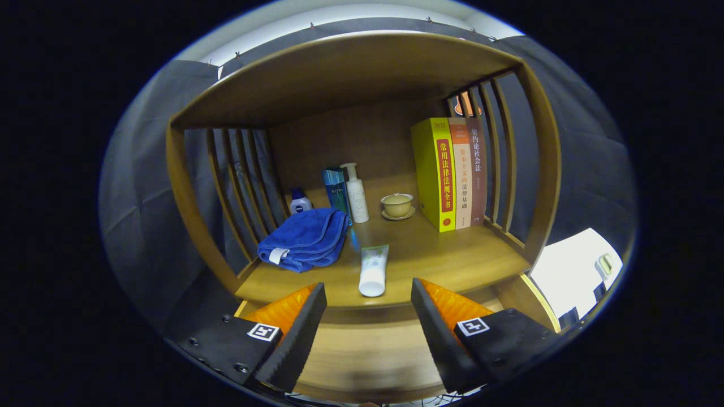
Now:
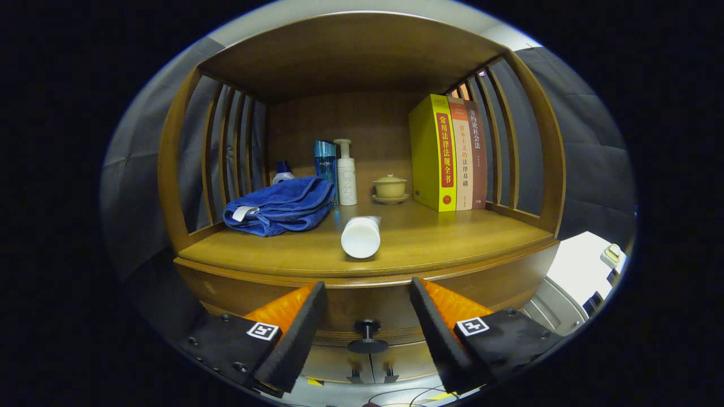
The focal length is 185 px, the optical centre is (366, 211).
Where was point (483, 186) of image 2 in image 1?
[482, 204]
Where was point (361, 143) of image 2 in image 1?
[367, 160]
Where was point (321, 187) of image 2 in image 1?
[336, 221]
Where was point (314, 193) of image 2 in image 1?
[331, 229]
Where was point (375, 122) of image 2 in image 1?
[377, 140]
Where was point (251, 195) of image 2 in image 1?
[278, 234]
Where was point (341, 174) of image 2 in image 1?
[351, 197]
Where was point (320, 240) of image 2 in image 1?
[343, 276]
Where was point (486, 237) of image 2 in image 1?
[472, 269]
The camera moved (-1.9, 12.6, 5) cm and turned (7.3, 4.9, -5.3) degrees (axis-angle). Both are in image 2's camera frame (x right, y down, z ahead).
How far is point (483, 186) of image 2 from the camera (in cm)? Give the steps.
Same point in image 1: (482, 204)
Lens distortion: too large to triangulate
Depth ≈ 36.1 cm
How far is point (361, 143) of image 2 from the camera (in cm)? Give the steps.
Same point in image 1: (367, 160)
Lens distortion: too large to triangulate
Depth ≈ 50.7 cm
